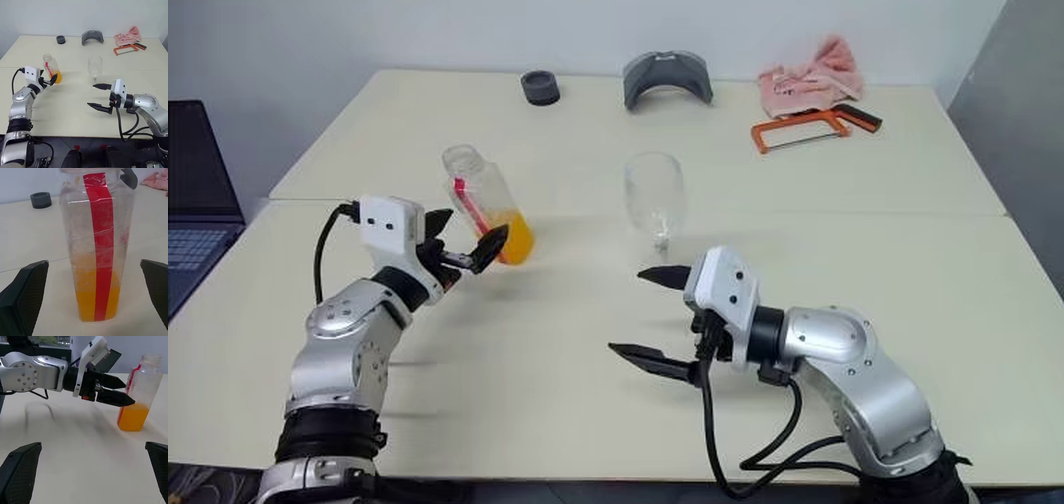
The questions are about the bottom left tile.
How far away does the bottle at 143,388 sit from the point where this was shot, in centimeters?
29.2 cm

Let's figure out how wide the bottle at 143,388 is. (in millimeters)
60 mm

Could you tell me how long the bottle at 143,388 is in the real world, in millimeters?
156 mm

